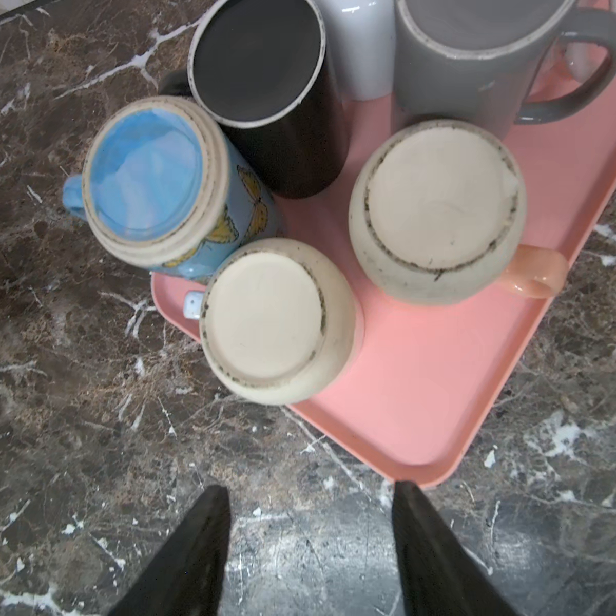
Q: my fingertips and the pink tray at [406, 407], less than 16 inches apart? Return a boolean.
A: True
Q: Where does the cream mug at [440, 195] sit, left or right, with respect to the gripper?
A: Right
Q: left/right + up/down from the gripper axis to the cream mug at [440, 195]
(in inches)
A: Right by 2.4 inches, up by 2.3 inches
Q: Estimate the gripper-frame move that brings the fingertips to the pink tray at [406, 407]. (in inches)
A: Right by 2.7 inches, down by 3.3 inches, forward by 4.9 inches
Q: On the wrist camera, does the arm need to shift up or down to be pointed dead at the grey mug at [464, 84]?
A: Up
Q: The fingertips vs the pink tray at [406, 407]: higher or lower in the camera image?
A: Lower
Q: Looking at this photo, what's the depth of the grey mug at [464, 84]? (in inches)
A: 6.1 inches
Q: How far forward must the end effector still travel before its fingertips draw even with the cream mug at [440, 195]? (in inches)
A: 4.0 inches
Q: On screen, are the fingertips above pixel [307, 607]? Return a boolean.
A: True
